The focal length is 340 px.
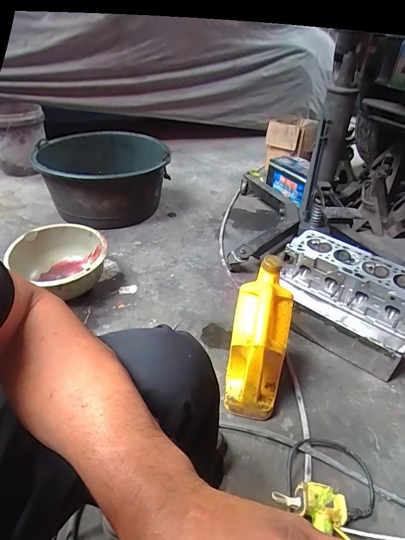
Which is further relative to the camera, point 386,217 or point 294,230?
point 386,217

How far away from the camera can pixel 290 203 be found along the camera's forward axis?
147.9 cm

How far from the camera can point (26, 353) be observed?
28.3cm

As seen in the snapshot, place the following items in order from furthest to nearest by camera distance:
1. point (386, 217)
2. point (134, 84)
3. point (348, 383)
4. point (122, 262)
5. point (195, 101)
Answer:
point (195, 101) → point (134, 84) → point (386, 217) → point (122, 262) → point (348, 383)

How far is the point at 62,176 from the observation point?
4.034 feet

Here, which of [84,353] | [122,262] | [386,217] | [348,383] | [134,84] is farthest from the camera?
[134,84]

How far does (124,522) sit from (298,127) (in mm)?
1770

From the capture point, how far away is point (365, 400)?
33.14 inches

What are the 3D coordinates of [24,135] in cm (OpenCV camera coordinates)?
(-84.9, -64.0, 163.3)

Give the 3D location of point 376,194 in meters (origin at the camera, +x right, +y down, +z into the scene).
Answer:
(0.726, -0.316, 1.435)

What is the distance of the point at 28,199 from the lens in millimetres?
1606

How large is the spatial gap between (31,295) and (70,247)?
3.047ft

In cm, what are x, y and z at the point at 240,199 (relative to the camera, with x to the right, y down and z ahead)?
(19.1, -34.9, 170.5)

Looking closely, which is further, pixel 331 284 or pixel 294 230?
pixel 294 230

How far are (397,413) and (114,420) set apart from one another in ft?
2.718

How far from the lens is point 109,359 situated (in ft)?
0.936

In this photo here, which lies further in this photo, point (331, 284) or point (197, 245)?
point (197, 245)

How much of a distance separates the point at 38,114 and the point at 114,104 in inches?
24.90

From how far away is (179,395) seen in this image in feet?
1.073

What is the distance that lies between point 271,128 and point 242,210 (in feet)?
1.626

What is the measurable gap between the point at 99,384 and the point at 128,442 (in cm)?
5.4

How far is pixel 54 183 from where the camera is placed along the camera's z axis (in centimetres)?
129.3

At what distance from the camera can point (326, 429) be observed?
798 millimetres
